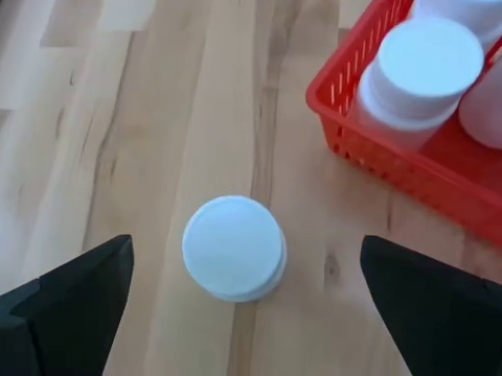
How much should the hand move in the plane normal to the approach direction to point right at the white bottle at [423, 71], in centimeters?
6.5 centimeters right; 5.5 centimeters up
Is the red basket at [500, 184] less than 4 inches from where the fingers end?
nope
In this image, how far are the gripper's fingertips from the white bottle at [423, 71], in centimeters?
9.1 centimeters
